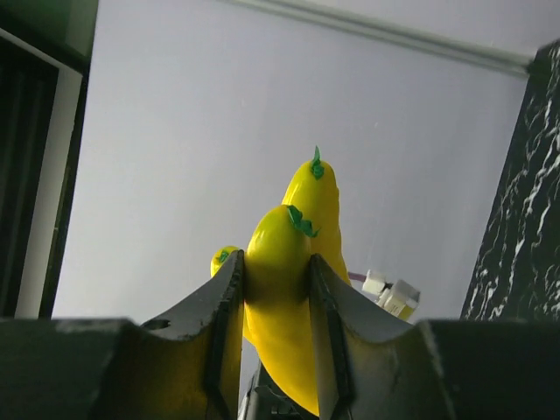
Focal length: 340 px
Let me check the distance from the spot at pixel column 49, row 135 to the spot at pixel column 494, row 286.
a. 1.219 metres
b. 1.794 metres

b

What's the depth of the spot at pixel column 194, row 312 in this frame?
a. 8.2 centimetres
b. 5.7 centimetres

a

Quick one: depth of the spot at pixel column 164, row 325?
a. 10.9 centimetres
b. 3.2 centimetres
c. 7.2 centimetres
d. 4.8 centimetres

c

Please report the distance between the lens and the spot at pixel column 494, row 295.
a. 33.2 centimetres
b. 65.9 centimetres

b

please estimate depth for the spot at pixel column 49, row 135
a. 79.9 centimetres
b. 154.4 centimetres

b

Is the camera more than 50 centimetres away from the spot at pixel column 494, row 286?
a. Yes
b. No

a

